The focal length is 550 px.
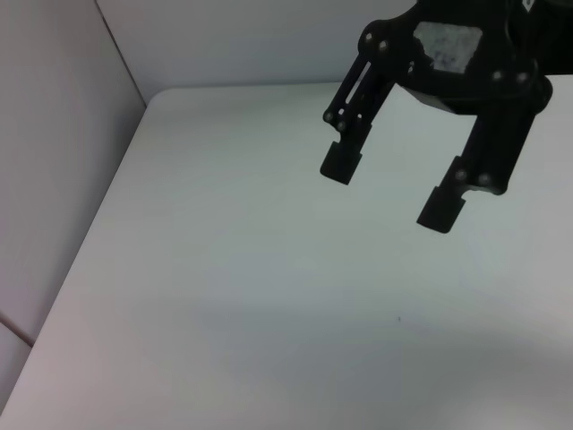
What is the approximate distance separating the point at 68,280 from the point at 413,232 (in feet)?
1.23

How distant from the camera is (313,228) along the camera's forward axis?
59.1cm

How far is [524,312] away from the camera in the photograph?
499 mm

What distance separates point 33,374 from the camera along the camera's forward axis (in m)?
0.54

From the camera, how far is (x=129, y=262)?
0.61 m

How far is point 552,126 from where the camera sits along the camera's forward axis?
621 mm

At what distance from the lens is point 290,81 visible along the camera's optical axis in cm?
80.7

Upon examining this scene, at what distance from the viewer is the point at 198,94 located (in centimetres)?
77.6

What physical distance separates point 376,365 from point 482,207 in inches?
8.12

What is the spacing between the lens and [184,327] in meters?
0.54

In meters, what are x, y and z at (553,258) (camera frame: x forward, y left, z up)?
(0.527, -0.255, -0.035)

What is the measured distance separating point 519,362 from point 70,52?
0.60 meters

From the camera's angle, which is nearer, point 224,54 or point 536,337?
point 536,337

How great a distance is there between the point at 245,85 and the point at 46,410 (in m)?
0.49

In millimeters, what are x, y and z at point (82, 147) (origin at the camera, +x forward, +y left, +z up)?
(694, 255, 93)

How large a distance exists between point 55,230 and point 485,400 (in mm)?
489

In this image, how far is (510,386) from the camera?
0.46m

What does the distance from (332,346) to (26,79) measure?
1.395 ft

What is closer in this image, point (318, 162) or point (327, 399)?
point (327, 399)

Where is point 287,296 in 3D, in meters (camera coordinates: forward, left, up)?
(0.543, -0.002, -0.074)
